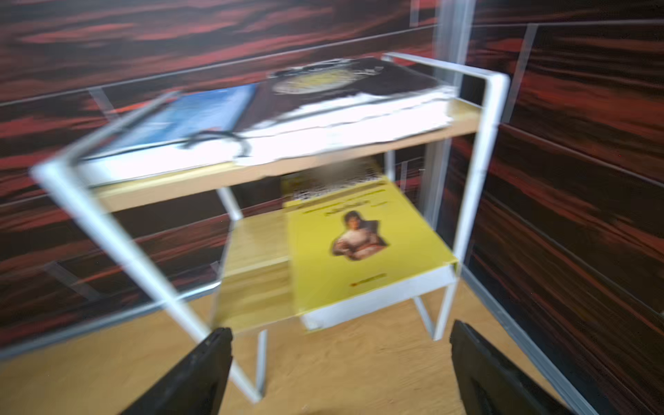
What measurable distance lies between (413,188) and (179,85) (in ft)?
1.498

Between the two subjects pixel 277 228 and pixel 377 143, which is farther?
pixel 277 228

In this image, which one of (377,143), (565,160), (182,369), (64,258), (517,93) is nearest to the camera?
(182,369)

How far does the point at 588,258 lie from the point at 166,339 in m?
0.657

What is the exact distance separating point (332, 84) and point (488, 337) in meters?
0.412

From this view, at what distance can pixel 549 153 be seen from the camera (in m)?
0.289

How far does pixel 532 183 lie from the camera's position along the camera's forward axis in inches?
12.58

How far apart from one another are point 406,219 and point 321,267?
120mm

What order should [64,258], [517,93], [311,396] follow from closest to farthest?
1. [517,93]
2. [311,396]
3. [64,258]

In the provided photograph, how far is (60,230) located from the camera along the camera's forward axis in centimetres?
38.7

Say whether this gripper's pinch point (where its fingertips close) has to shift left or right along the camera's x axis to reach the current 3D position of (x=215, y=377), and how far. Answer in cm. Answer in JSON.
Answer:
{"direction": "left", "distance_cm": 4.7}

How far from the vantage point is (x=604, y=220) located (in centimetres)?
25.0

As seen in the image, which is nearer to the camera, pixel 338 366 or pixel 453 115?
pixel 453 115

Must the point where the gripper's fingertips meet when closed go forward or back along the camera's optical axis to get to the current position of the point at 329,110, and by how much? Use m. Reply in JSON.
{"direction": "forward", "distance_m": 0.059}

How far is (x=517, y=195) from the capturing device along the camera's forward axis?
346 mm

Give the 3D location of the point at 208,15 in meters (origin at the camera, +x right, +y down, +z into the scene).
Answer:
(-0.161, -0.222, 0.291)

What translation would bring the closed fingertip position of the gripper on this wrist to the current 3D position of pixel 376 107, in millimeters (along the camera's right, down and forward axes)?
(26, -111, 58)

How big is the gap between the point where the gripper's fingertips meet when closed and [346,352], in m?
0.330

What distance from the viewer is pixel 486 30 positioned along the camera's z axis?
0.335m

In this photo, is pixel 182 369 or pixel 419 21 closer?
pixel 182 369

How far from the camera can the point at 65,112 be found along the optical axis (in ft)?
1.008

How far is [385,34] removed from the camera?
0.355 meters

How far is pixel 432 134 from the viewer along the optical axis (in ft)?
0.560

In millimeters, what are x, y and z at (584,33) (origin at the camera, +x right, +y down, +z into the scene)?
(247, -160, 231)

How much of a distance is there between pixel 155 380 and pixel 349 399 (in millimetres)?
318

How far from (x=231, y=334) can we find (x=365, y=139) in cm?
13.4

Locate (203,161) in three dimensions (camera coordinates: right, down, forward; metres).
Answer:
(-0.091, -0.028, 0.160)
